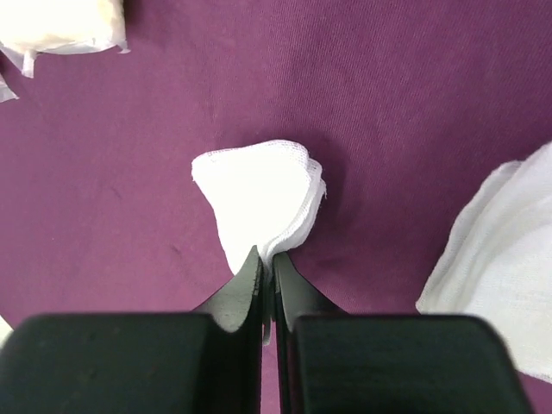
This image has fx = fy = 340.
How much farther than the point at [501, 109] is the point at [65, 133] from the camera?
(A) 4.8 cm (B) 9.9 cm
B
Determine whether the point at [175, 376] is positioned at a distance of less than 1.3 cm from the camera.
(A) No (B) Yes
A
What's the camera's distance to the point at [290, 283]?
(A) 28.8 cm (B) 16.8 cm (C) 9.8 cm (D) 5.8 cm
C
